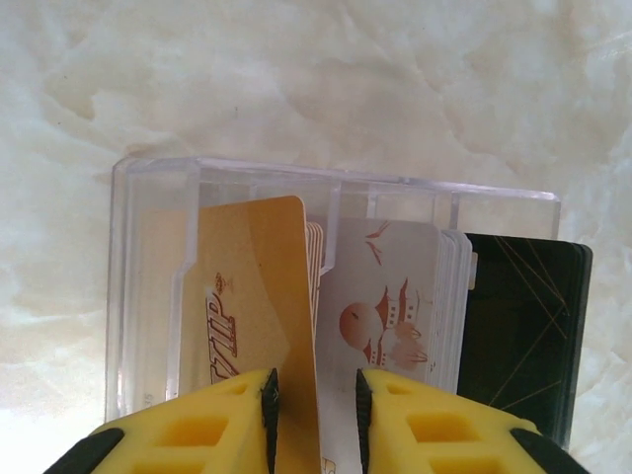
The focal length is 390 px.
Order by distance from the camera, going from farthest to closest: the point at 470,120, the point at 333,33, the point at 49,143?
the point at 470,120
the point at 333,33
the point at 49,143

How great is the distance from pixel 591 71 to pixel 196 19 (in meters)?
0.21

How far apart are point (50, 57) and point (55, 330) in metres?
0.08

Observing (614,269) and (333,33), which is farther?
(614,269)

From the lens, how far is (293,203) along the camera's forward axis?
3.40 inches

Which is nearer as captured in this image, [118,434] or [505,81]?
[118,434]

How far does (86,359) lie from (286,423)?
7.2cm

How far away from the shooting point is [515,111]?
187 mm

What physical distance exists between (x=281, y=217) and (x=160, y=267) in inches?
2.39

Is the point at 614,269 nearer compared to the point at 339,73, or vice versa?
the point at 339,73

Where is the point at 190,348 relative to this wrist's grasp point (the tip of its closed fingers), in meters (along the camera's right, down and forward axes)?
(-0.035, -0.007, 0.011)

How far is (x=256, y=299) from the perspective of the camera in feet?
0.30

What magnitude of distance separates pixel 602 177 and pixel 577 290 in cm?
15.6

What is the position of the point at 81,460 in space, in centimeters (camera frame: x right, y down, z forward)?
(-3.4, 3.2, 5.6)

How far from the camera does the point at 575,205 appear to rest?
0.699ft

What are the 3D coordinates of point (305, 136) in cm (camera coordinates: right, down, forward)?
(-0.4, -3.9, 14.4)

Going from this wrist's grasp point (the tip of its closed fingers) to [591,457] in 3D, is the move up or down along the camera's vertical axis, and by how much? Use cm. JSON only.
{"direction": "down", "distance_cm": 10.2}

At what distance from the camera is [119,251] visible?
12.2 centimetres

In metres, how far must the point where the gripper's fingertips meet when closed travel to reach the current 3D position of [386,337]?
0.02

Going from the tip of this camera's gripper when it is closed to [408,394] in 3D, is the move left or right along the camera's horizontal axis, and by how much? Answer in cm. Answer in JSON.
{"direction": "right", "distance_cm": 1.7}

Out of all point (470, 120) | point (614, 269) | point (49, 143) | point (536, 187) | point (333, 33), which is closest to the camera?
point (49, 143)

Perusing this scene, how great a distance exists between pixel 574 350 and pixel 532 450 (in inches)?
2.54

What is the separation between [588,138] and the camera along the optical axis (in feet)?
0.70

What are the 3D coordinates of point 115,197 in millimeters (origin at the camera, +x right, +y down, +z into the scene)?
(-63, -13, 120)

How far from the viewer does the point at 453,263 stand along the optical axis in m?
0.10

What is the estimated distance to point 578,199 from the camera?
0.702ft

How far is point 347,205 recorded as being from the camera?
0.15 metres
